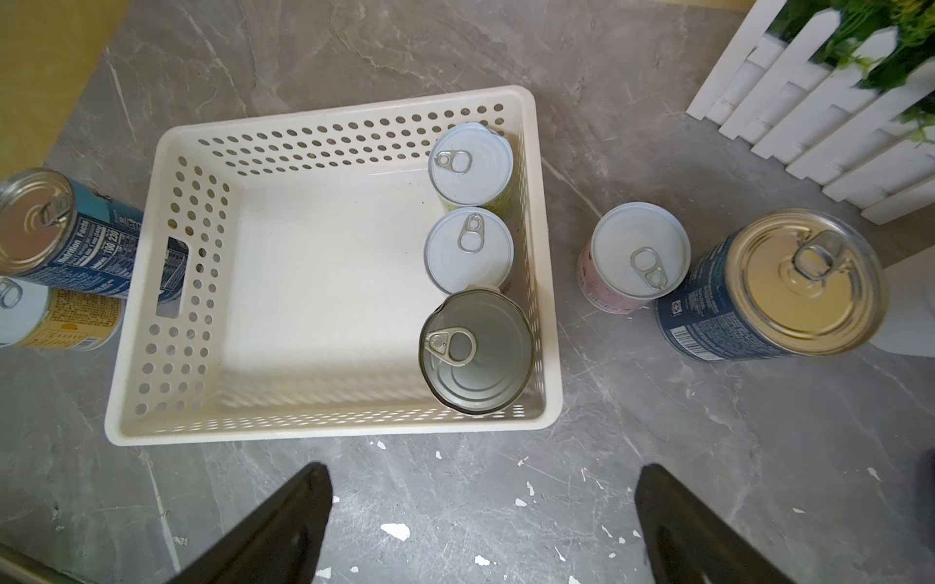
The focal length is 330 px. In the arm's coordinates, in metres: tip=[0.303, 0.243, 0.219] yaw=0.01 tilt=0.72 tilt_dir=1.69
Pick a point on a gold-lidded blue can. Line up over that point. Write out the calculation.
Gold-lidded blue can: at (804, 282)
Going straight down, the gripper lands at: (494, 425)
Gap right in the picture ≈ 0.188 m
Gap up in the picture ≈ 0.081 m
Picture right, in the arm's axes = (cos(yaw), sin(yaw)) = (cos(0.01), sin(0.01)) = (1.000, 0.010)
Picture up, in the arm's axes = (-sin(yaw), cos(yaw)) = (-0.010, 1.000)
Move = gap right × picture right + gap up × picture up = 0.188 × (1.000, 0.010) + 0.081 × (-0.010, 1.000) = (0.187, 0.083) m
Target = tip + move = (0.303, 0.243) + (0.187, 0.083) = (0.490, 0.326) m
Distance to move = √(0.187² + 0.083²) = 0.205 m
Lined up already (within 0.02 m)? 0.205 ≥ 0.02, so no
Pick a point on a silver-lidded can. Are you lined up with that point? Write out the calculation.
Silver-lidded can: at (475, 348)
Going straight down, the gripper lands at: (494, 425)
Gap right in the picture ≈ -0.011 m
Gap up in the picture ≈ 0.045 m
Picture right, in the arm's axes = (cos(yaw), sin(yaw)) = (cos(0.01), sin(0.01)) = (1.000, 0.010)
Picture up, in the arm's axes = (-sin(yaw), cos(yaw)) = (-0.010, 1.000)
Move = gap right × picture right + gap up × picture up = -0.011 × (1.000, 0.010) + 0.045 × (-0.010, 1.000) = (-0.011, 0.045) m
Target = tip + move = (0.303, 0.243) + (-0.011, 0.045) = (0.292, 0.288) m
Distance to move = √((-0.011)² + 0.045²) = 0.046 m
Lined up (within 0.02 m)? 0.046 ≥ 0.02, so no
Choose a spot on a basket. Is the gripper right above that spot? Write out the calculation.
Basket: at (324, 425)
Going straight down, the gripper lands at: (494, 425)
Gap right in the picture ≈ -0.123 m
Gap up in the picture ≈ -0.003 m
Picture right, in the arm's axes = (cos(yaw), sin(yaw)) = (cos(0.01), sin(0.01)) = (1.000, 0.010)
Picture up, in the arm's axes = (-sin(yaw), cos(yaw)) = (-0.010, 1.000)
Move = gap right × picture right + gap up × picture up = -0.123 × (1.000, 0.010) + (-0.003) × (-0.010, 1.000) = (-0.123, -0.004) m
Target = tip + move = (0.303, 0.243) + (-0.123, -0.004) = (0.180, 0.239) m
Distance to move = √((-0.123)² + (-0.004)²) = 0.123 m
Lined up (within 0.02 m)? 0.123 ≥ 0.02, so no
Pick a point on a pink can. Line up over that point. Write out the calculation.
Pink can: at (469, 247)
Going straight down, the gripper lands at: (494, 425)
Gap right in the picture ≈ -0.020 m
Gap up in the picture ≈ 0.127 m
Picture right, in the arm's axes = (cos(yaw), sin(yaw)) = (cos(0.01), sin(0.01)) = (1.000, 0.010)
Picture up, in the arm's axes = (-sin(yaw), cos(yaw)) = (-0.010, 1.000)
Move = gap right × picture right + gap up × picture up = -0.020 × (1.000, 0.010) + 0.127 × (-0.010, 1.000) = (-0.021, 0.127) m
Target = tip + move = (0.303, 0.243) + (-0.021, 0.127) = (0.282, 0.370) m
Distance to move = √((-0.021)² + 0.127²) = 0.129 m
Lined up already (within 0.02 m)? 0.129 ≥ 0.02, so no
